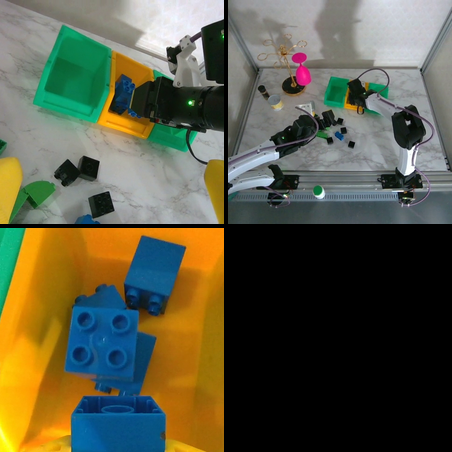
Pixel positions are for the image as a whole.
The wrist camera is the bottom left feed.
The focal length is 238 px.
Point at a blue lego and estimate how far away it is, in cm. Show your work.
Pixel: (118, 446)
Edges: (71, 448), (164, 448)
Size in pixels = 164 - 71 = 93 px
True size ≈ 3.0 cm
Depth = focal length × true size / size in pixels = 238 × 3.0 / 93 = 7.7 cm
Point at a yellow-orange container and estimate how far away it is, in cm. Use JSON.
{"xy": [43, 303], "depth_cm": 12.9}
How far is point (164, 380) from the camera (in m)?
0.174
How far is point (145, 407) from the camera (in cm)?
9.9
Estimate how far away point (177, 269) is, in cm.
15.5
